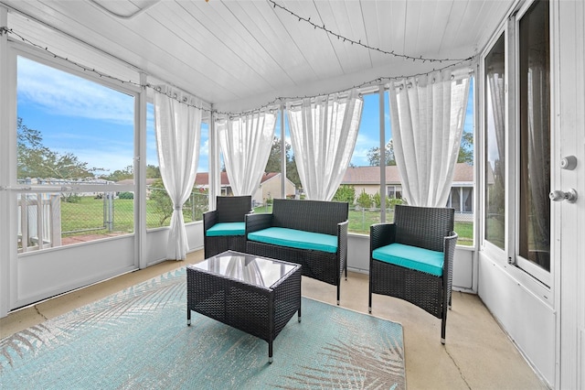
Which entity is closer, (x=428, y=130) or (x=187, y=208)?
(x=428, y=130)

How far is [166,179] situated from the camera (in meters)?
3.24

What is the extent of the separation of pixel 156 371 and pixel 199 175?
3.02m

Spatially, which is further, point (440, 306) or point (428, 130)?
point (428, 130)

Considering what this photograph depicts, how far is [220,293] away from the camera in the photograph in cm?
158

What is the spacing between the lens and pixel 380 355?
1449 mm

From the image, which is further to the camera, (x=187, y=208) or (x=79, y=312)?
(x=187, y=208)

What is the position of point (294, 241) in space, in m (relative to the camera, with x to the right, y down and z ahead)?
(0.02, 0.49, 2.37)

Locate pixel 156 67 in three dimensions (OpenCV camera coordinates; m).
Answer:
(-1.72, -1.61, 2.85)

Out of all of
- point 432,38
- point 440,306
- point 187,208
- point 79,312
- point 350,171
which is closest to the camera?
point 440,306

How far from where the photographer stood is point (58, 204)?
233cm

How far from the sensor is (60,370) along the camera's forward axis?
131cm

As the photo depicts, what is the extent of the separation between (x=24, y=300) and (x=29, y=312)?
0.19m

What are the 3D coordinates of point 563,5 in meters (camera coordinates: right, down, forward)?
(1.36, -0.95, 1.13)

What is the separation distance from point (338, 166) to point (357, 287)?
1469 millimetres

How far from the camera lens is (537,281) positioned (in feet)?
4.45

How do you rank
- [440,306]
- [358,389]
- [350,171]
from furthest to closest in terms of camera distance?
[350,171] → [440,306] → [358,389]

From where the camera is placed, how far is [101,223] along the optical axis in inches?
105

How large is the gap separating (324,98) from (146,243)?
3117mm

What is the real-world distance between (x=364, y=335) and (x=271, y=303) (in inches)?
31.6

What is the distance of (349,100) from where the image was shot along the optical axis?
9.46 ft

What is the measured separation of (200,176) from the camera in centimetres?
391

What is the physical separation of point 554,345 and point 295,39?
294 cm
